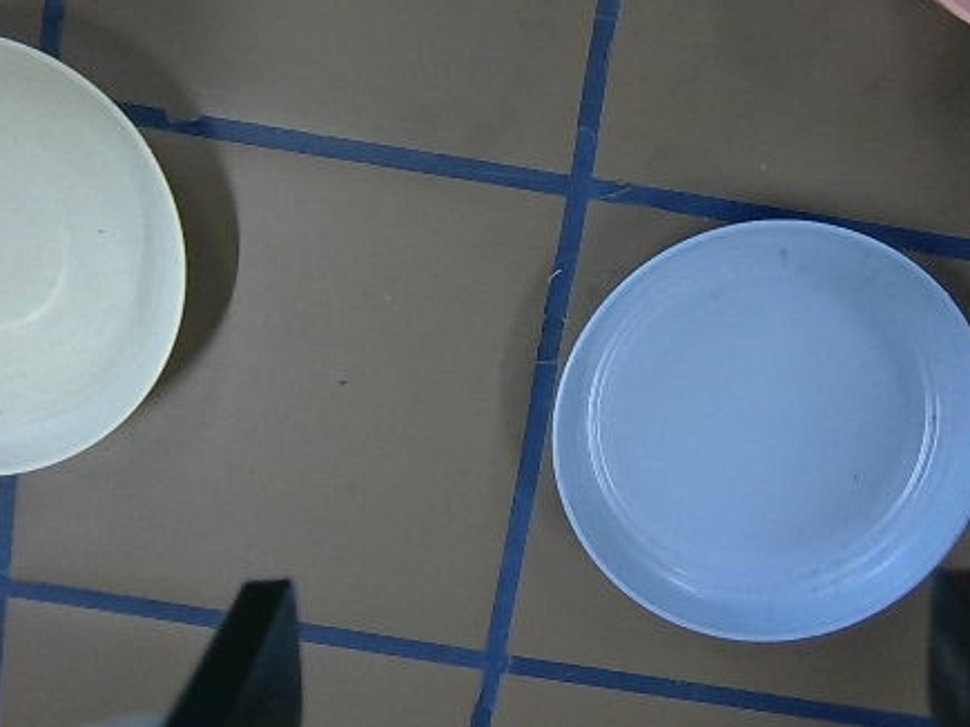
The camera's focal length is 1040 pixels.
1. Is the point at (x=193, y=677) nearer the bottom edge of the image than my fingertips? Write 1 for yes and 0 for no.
1.
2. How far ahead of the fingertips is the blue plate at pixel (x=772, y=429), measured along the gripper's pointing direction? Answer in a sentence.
Moving straight along its axis, the tool tip reaches the level of the blue plate at pixel (x=772, y=429) after 329 millimeters.
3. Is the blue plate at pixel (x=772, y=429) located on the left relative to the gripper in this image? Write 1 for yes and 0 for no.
0
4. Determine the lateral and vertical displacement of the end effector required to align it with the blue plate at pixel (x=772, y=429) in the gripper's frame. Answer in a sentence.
The in-plane displacement from the gripper axis to the blue plate at pixel (x=772, y=429) amounts to 102 millimeters to the right and 76 millimeters down.
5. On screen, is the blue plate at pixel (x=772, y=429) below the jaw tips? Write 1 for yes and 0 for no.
0.
